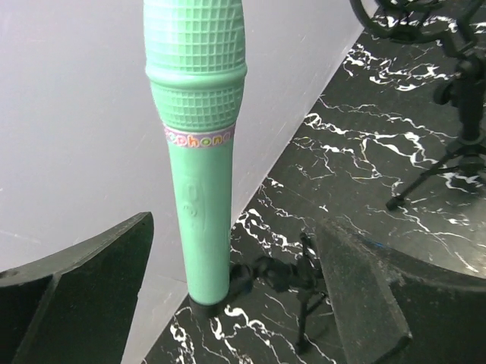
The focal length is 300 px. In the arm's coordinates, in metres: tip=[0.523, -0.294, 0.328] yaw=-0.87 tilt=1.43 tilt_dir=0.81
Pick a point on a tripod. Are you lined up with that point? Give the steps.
Tripod: at (465, 90)
Going straight down, the gripper lands at: (375, 300)
Error right in the image ≈ 0.135 m
Error up in the image ≈ 0.126 m
Image right, in the arm's axes = (cos(yaw), sin(yaw)) = (cos(-0.87), sin(-0.87)) = (0.645, -0.764)
Image up, in the arm's axes = (-sin(yaw), cos(yaw)) = (0.764, 0.645)
Move = error right * image right + error up * image up = 0.135 * (0.645, -0.764) + 0.126 * (0.764, 0.645) = (0.183, -0.022) m
Goal = tip + move = (0.523, -0.294) + (0.183, -0.022) = (0.706, -0.316) m
Length of the move = sqrt(0.183^2 + (-0.022)^2) = 0.184 m
Lined up (within 0.02 m)? 0.184 >= 0.02, so no
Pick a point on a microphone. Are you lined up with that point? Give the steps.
Microphone: at (194, 37)
Going straight down, the gripper lands at: (375, 300)
Error right in the image ≈ 0.022 m (measured parallel to the ground, though from here the point appears left of the landing spot)
Error up in the image ≈ 0.054 m
Image right, in the arm's axes = (cos(yaw), sin(yaw)) = (cos(-0.87), sin(-0.87)) = (0.645, -0.764)
Image up, in the arm's axes = (-sin(yaw), cos(yaw)) = (0.764, 0.645)
Move = error right * image right + error up * image up = 0.022 * (0.645, -0.764) + 0.054 * (0.764, 0.645) = (0.055, 0.018) m
Goal = tip + move = (0.523, -0.294) + (0.055, 0.018) = (0.578, -0.276) m
Length of the move = sqrt(0.055^2 + 0.018^2) = 0.058 m
Lined up (within 0.02 m)? 0.058 >= 0.02, so no
